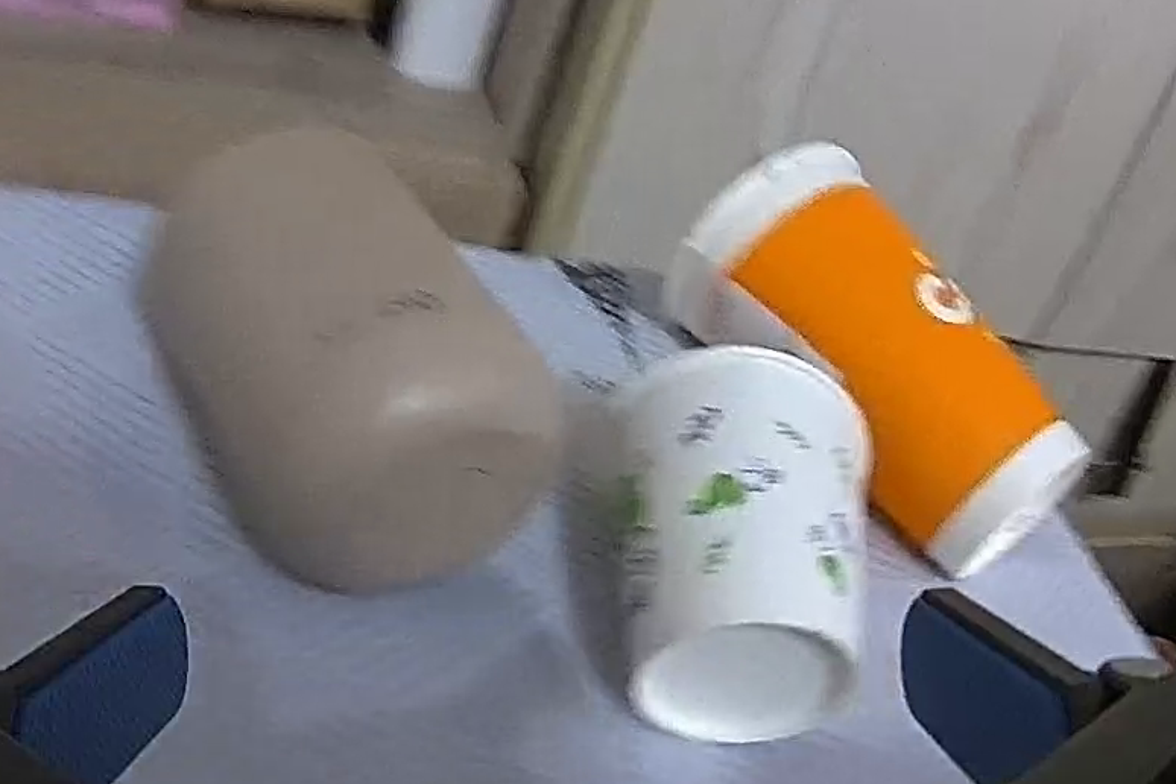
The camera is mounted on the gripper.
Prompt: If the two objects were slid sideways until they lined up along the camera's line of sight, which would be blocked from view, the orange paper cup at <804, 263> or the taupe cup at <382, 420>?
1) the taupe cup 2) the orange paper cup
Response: 2

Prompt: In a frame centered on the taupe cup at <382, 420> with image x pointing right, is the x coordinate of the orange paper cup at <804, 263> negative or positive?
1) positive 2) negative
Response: 1

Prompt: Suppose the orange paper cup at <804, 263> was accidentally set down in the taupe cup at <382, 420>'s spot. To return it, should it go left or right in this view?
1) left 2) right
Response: 2

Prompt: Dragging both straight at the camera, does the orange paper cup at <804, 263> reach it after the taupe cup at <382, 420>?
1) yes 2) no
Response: 1

